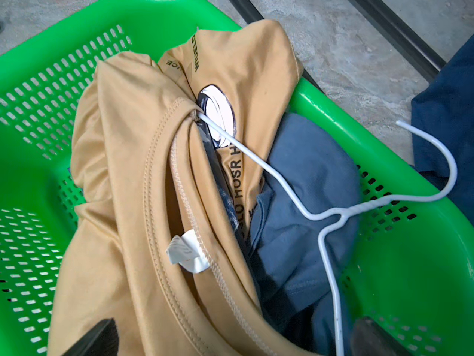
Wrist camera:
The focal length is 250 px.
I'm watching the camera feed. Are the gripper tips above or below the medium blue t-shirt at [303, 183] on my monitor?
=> In the camera image, the gripper tips are below the medium blue t-shirt at [303, 183].
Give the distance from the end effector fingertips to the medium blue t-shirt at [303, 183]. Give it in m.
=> 0.109 meters away.
